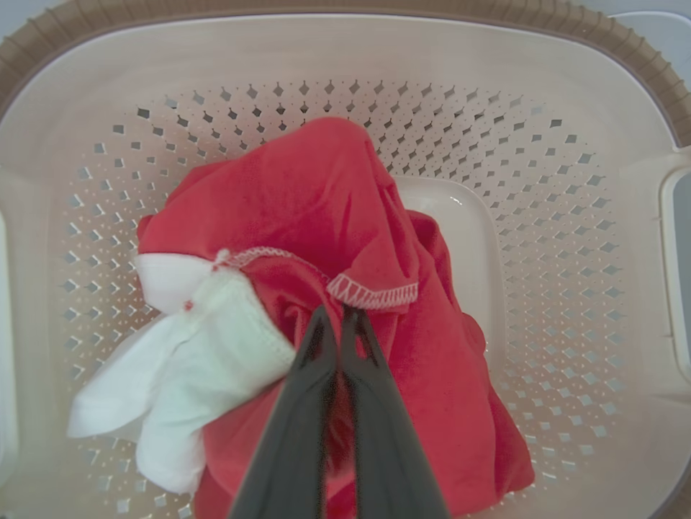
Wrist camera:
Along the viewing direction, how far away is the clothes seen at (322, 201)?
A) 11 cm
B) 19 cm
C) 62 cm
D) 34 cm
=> A
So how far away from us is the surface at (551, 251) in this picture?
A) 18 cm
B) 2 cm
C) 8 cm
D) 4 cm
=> A
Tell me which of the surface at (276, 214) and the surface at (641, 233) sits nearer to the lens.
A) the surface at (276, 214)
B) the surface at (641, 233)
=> A
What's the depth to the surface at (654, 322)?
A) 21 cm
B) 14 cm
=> B
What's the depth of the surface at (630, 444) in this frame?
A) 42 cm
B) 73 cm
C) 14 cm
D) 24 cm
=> C
